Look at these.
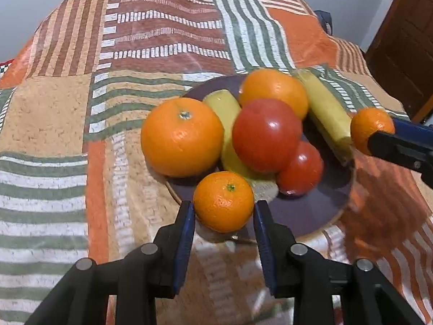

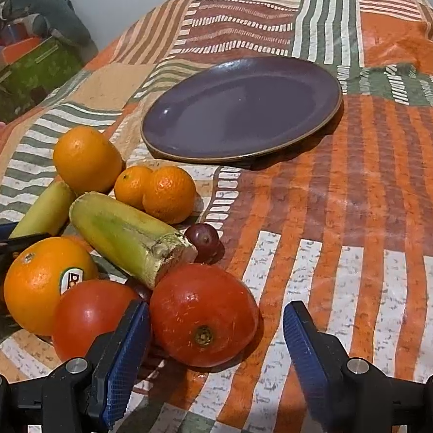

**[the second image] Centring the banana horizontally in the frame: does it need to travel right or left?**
right

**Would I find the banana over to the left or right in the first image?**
right

